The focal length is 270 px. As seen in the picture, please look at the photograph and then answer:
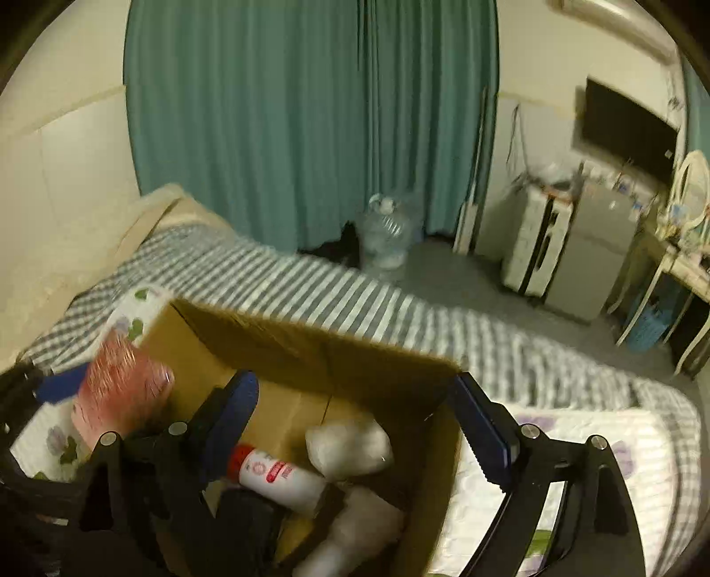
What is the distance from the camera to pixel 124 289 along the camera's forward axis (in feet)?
1.14

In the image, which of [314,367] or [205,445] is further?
[314,367]

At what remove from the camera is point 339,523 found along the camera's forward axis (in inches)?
5.35

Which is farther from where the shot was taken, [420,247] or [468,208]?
[420,247]

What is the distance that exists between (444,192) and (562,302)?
1.10 meters

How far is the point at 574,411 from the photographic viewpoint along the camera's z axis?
187 millimetres

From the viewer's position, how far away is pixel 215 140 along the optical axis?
0.90 metres

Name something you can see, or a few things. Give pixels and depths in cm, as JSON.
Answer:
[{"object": "red cap", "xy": [239, 461], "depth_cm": 16.5}, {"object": "box", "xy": [311, 342], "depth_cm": 16.5}]

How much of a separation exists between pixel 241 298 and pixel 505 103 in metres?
1.81

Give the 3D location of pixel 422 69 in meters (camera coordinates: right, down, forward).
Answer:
(0.450, -1.524, 1.305)

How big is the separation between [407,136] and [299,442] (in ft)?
6.56

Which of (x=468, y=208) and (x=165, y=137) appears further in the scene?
(x=468, y=208)

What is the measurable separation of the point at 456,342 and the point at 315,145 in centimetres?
149.7

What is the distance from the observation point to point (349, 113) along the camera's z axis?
5.059 ft

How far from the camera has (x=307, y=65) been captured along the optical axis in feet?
3.47

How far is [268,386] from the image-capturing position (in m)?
0.24

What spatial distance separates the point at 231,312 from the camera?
16.9 centimetres

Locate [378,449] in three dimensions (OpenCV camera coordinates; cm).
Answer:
(1.6, 9.9, 15.9)
